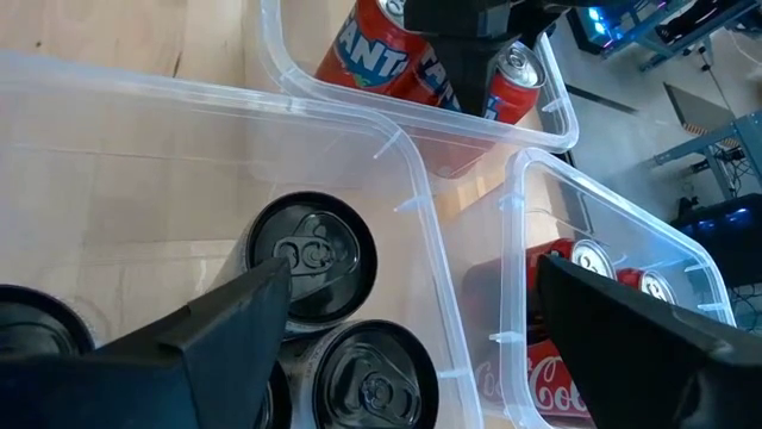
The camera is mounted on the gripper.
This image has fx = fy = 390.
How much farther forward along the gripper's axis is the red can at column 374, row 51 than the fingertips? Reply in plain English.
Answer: The forward offset of the red can at column 374, row 51 from the gripper's fingertips along the gripper's pointing direction is 23.7 cm.
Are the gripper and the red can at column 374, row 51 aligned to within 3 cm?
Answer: No
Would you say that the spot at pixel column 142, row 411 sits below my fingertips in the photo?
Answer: Yes.
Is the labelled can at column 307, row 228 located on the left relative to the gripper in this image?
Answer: Yes
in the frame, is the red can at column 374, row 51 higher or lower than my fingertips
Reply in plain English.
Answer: In the frame, the red can at column 374, row 51 appears higher than the fingertips.
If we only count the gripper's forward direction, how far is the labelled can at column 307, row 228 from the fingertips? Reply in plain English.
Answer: Depth-wise, along the approach, the labelled can at column 307, row 228 lies in front of the fingers by 5.0 cm.
